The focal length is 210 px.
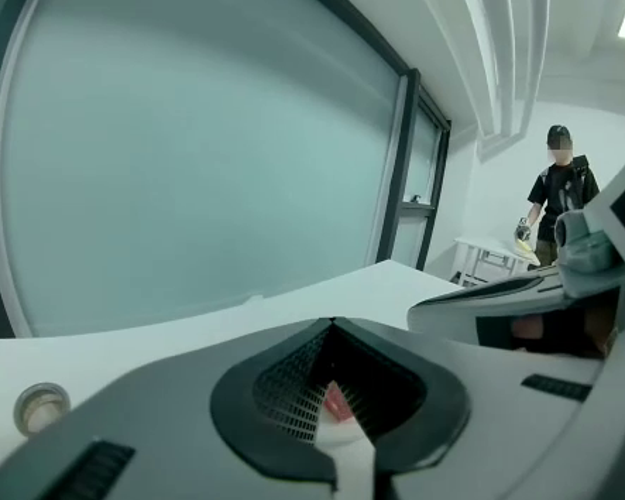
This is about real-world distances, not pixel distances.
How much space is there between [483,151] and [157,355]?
3.286m

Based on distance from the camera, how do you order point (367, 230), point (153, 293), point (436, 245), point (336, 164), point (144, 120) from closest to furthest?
point (144, 120), point (153, 293), point (336, 164), point (367, 230), point (436, 245)

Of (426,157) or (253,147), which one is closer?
(253,147)

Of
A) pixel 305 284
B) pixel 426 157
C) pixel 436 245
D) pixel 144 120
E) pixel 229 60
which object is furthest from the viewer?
pixel 436 245

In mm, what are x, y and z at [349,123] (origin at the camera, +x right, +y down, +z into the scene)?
(162, -576, 856)

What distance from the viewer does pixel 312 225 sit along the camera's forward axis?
0.927 meters

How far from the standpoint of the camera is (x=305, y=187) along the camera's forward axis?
0.828 meters

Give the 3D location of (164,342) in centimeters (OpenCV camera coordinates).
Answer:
(-19.5, 12.6, 25.0)

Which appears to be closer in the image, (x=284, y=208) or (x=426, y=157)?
(x=284, y=208)

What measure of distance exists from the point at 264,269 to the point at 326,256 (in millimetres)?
348

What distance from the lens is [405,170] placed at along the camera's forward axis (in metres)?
1.143

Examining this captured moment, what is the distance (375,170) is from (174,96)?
39.63 inches

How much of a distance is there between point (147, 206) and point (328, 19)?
37.78 inches

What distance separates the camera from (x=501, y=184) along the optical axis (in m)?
1.965

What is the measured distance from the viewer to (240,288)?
0.785 meters

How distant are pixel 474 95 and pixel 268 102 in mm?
1810

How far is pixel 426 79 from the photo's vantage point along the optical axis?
989mm

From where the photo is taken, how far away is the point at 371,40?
707mm

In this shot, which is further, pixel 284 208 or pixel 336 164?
pixel 336 164

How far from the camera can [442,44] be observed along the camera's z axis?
62.7 centimetres

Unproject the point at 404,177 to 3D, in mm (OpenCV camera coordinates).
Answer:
(551, -431, 1158)

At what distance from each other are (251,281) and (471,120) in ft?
6.890

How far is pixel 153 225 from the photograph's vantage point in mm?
515
